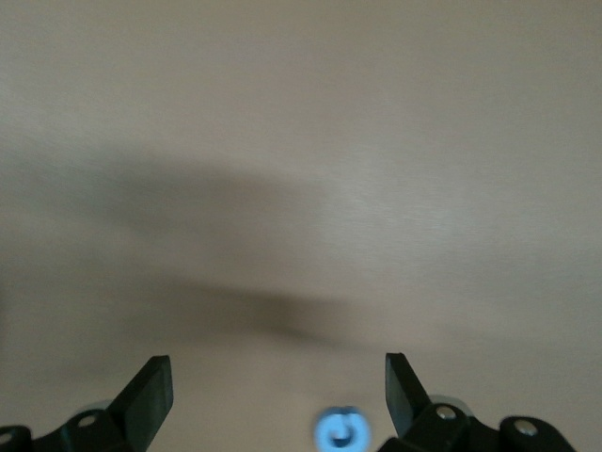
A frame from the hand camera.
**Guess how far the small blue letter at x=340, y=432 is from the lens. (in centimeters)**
Around 22.2 centimeters.

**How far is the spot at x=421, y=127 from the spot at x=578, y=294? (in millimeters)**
It's about 148 millimeters.

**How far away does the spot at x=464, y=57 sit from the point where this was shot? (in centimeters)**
21.8 centimeters.

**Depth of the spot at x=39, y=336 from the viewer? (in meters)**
Roughly 0.213 meters from the viewpoint.

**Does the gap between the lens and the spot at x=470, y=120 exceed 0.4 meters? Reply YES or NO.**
NO

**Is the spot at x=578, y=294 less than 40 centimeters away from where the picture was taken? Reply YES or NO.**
YES

